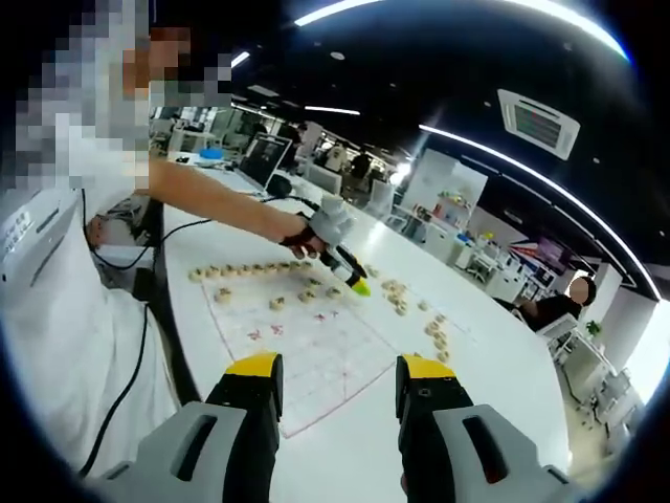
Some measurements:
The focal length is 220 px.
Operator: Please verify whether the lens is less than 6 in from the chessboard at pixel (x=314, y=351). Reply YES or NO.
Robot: NO
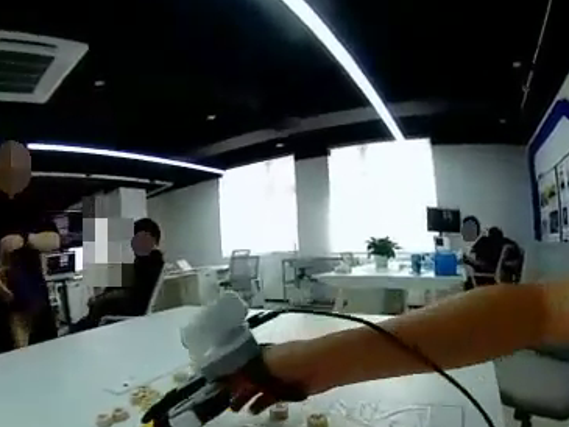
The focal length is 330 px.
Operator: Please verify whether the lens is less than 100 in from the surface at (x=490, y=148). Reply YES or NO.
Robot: NO
